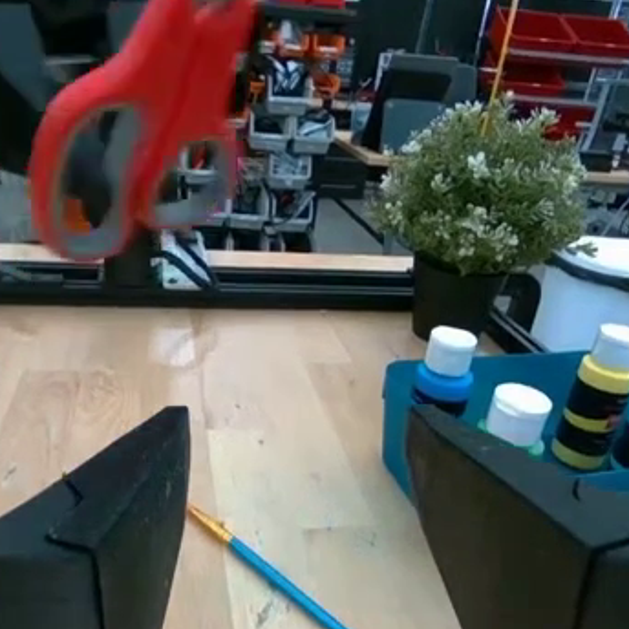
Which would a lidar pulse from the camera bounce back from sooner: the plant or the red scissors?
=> the red scissors
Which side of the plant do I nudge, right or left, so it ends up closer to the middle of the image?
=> right
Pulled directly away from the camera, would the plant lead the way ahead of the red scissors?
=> yes
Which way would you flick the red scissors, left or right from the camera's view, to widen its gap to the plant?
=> left
